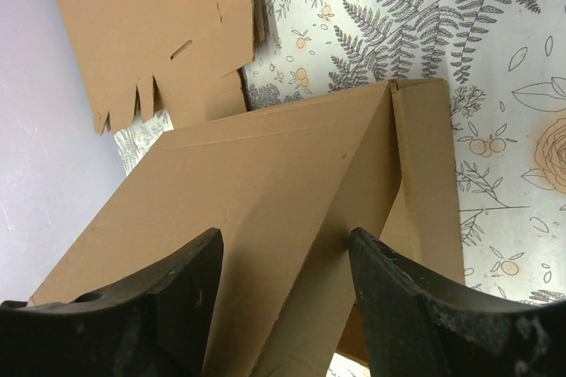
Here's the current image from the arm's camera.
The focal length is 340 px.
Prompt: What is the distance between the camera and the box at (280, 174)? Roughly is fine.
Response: 17 centimeters

